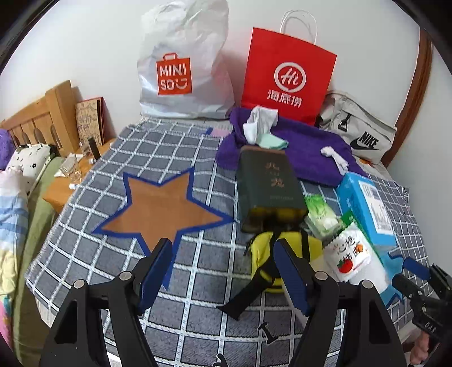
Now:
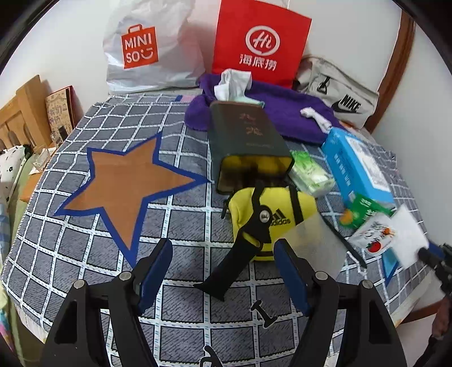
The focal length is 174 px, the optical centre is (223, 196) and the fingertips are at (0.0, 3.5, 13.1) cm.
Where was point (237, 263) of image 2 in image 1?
[252, 291]
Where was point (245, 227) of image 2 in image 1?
[262, 266]
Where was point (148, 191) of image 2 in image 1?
[182, 224]
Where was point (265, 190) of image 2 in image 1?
[281, 234]
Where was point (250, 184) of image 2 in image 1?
[270, 228]
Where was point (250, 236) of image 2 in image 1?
[265, 273]
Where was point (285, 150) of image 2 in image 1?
[302, 201]
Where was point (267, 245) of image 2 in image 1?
[277, 280]
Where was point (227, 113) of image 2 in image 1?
[255, 161]
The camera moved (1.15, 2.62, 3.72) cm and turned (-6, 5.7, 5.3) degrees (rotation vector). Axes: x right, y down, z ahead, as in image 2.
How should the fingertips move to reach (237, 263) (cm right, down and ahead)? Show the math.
Same point in image 1: (252, 291)
Lens distortion: too large to triangulate
Depth by eye ≈ 13.4 cm
Right of the camera ≈ 1.2 cm
Down from the camera ≈ 5.5 cm
Offset = (right, down, depth) − fingertips = (1.2, 5.5, 13.4) − (0.0, 3.5, 13.1) = (1.2, 2.0, 0.3) cm
Between the fingers? no
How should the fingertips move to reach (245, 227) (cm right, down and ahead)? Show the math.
Same point in image 1: (262, 266)
Lens distortion: too large to triangulate
Depth by eye ≈ 13.8 cm
Right of the camera = (x − centre x) × depth / focal length = (245 − 223) × 13.8 / 174 = 1.7 cm
Down from the camera = (y − centre y) × depth / focal length = (227 − 196) × 13.8 / 174 = 2.5 cm
Offset = (right, down, depth) − fingertips = (1.7, 2.5, 13.8) − (0.0, 3.5, 13.1) = (1.7, -1.0, 0.7) cm
Between the fingers? maybe
